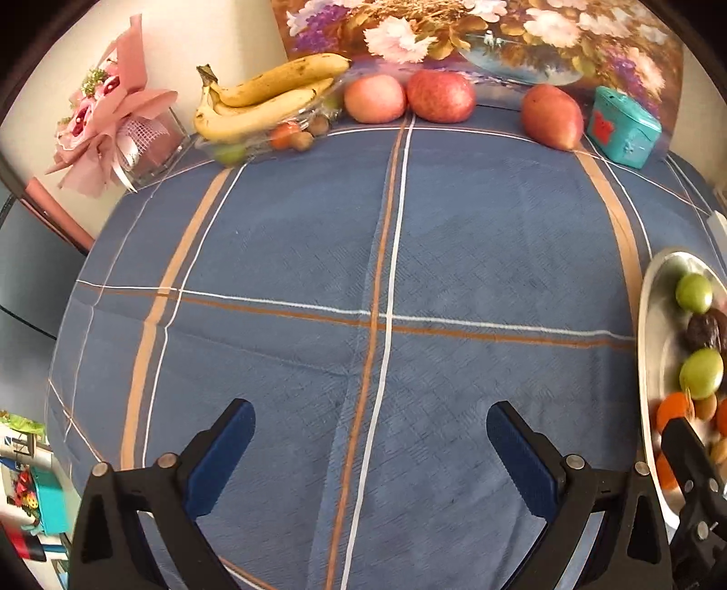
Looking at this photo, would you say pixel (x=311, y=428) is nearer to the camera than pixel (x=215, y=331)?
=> yes
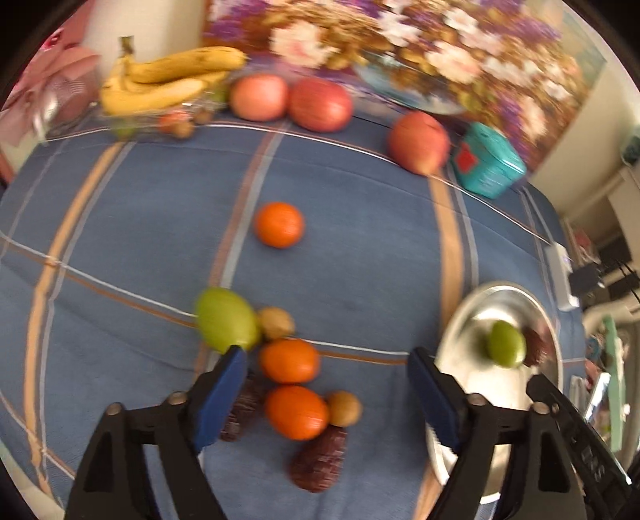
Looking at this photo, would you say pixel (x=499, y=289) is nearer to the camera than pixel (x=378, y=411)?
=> no
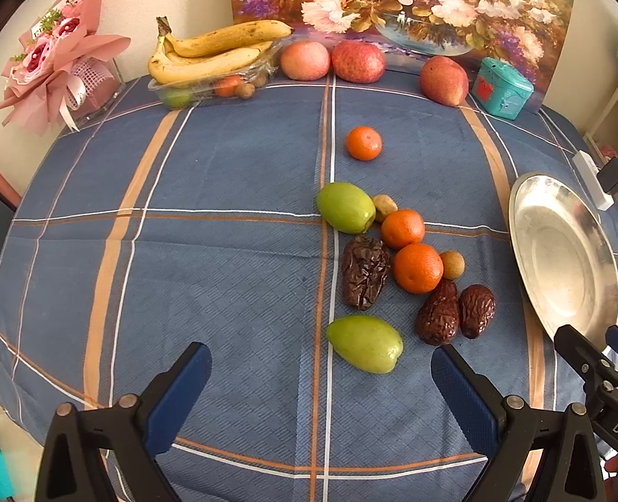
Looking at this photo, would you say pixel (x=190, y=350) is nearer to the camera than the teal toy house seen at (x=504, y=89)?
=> yes
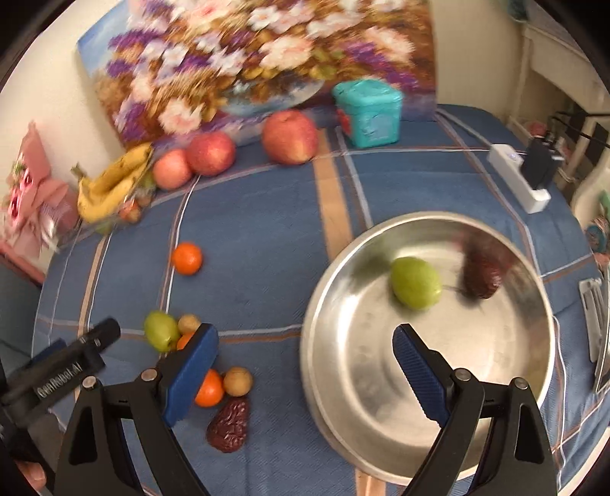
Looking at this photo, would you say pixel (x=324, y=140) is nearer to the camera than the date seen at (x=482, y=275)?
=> no
